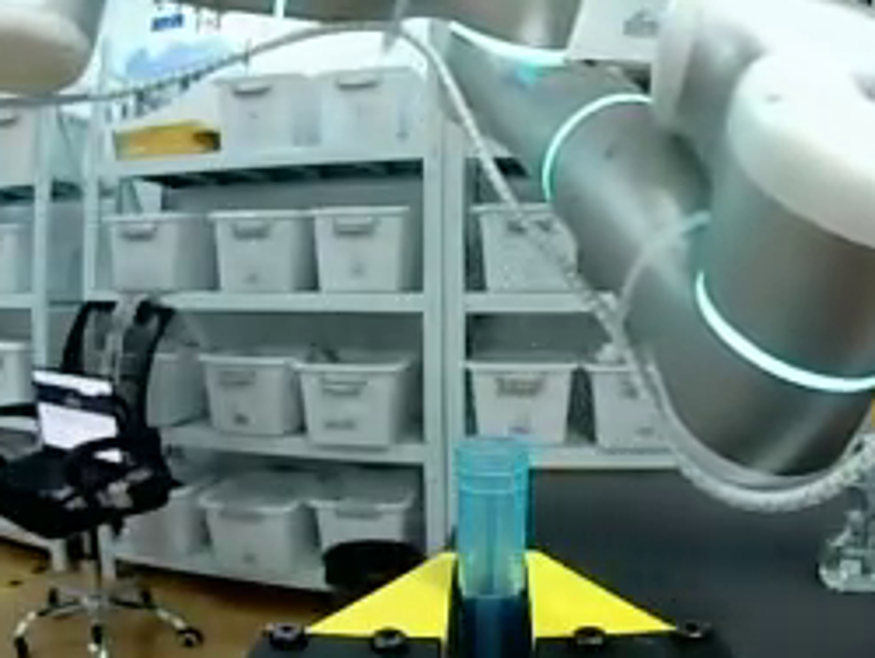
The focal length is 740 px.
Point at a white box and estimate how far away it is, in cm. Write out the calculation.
Location: (365, 243)
Opposite edges: (316, 250), (418, 250)
Size in the image = 418 - 316 = 102 px
Real size ~ 29.0 cm
Distance from the camera = focal length * real size / size in the image = 740 * 29.0 / 102 = 210.4 cm
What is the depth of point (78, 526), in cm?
146.1
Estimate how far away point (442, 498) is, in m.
2.01
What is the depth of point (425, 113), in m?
2.05
